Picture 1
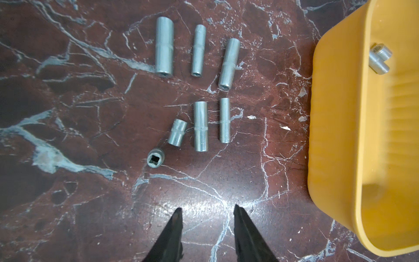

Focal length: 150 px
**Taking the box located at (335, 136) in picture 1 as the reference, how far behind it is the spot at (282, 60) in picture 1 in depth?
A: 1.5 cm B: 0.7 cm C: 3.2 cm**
C

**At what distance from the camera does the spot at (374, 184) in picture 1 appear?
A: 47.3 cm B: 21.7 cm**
B

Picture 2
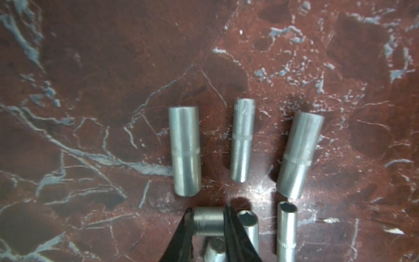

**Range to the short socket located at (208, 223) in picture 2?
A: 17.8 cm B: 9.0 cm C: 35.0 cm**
B

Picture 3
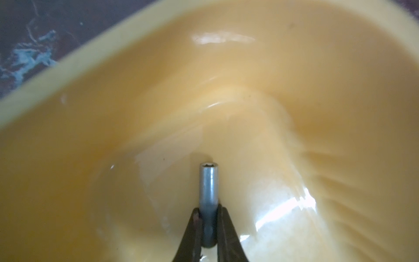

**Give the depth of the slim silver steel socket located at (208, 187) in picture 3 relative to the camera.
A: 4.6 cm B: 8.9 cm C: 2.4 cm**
B

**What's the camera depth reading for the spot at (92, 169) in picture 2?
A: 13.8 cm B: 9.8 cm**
B

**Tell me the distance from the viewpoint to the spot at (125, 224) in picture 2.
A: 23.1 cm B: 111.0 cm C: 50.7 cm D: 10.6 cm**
D

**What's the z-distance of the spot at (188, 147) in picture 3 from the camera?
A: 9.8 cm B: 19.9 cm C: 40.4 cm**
A

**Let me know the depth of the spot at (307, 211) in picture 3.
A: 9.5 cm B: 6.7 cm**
A

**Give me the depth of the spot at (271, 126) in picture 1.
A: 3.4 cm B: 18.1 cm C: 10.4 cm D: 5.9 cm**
B

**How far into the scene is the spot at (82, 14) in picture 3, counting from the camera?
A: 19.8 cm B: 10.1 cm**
B

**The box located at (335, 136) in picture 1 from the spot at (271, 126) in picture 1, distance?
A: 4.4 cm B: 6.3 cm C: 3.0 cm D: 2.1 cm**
B

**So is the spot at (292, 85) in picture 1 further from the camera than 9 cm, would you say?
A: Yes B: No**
A

